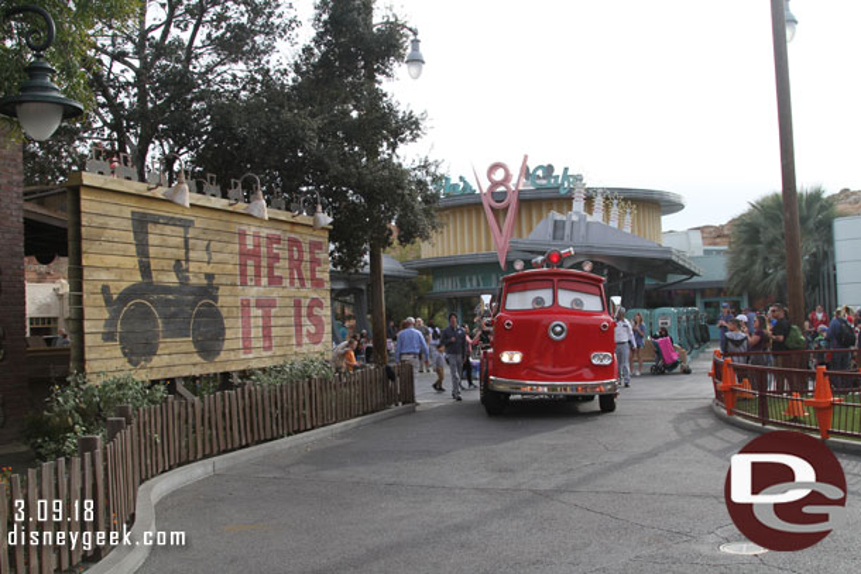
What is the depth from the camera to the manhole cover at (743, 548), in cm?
571.5
